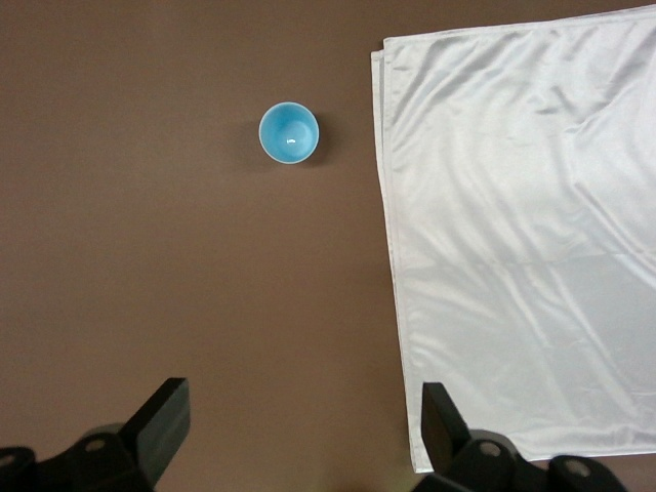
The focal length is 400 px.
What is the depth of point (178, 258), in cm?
62.4
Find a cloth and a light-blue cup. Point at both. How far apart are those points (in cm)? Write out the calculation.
Cloth: at (516, 130), depth: about 58.4 cm
Light-blue cup: at (288, 127), depth: about 58.0 cm
Gap in the image plane: about 33.6 cm
Depth gap = 58.4 - 58.0 = 0.4 cm
Distance = sqrt(gap in the image plane^2 + depth gap^2) = sqrt(33.6^2 + 0.4^2) = 33.6 cm
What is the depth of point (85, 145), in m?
0.593
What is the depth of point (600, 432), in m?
0.672
